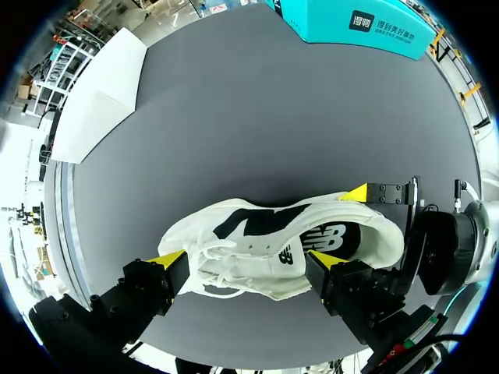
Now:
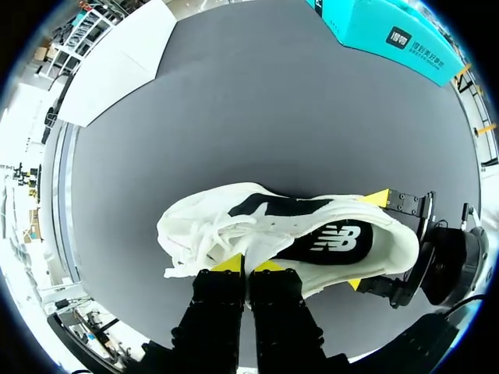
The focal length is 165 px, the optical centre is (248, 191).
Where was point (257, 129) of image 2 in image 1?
[236, 144]
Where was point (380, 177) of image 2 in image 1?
[365, 166]
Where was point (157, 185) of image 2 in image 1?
[154, 211]
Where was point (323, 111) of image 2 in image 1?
[297, 112]
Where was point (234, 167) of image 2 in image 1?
[220, 184]
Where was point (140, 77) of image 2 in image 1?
[122, 110]
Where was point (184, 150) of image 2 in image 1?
[173, 175]
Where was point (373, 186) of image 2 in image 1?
[360, 177]
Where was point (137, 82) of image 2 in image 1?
[120, 115]
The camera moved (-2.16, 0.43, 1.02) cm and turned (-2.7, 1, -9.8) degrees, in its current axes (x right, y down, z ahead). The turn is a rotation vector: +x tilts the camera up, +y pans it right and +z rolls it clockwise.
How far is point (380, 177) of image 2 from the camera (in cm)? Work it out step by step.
Match in image 1: (365, 166)
Lens distortion: too large to triangulate
Depth ≈ 18.4 cm
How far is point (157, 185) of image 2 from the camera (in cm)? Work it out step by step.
Match in image 1: (154, 211)
Lens distortion: too large to triangulate
Depth ≈ 24.9 cm
